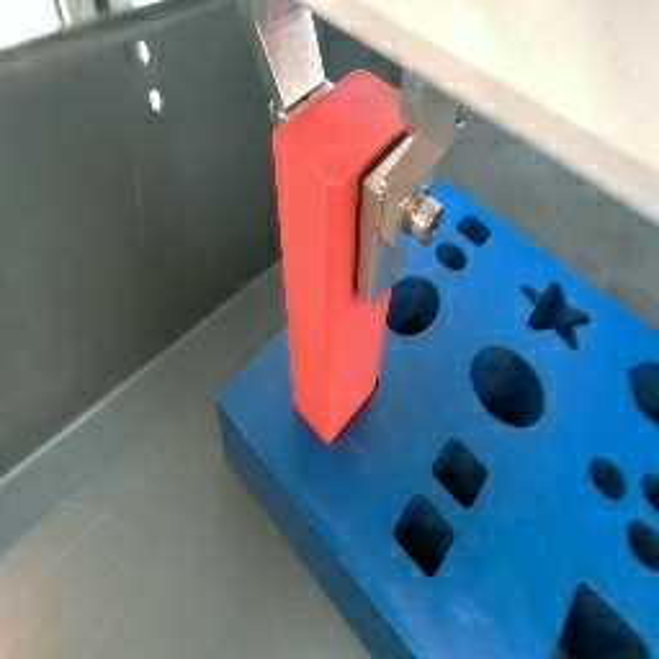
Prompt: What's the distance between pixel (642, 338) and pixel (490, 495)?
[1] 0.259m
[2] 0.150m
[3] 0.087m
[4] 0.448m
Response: [2] 0.150m

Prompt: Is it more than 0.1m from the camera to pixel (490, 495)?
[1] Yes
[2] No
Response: [1] Yes

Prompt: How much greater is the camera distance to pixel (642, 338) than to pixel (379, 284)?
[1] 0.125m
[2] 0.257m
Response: [1] 0.125m

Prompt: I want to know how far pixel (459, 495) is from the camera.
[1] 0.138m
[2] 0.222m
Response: [2] 0.222m

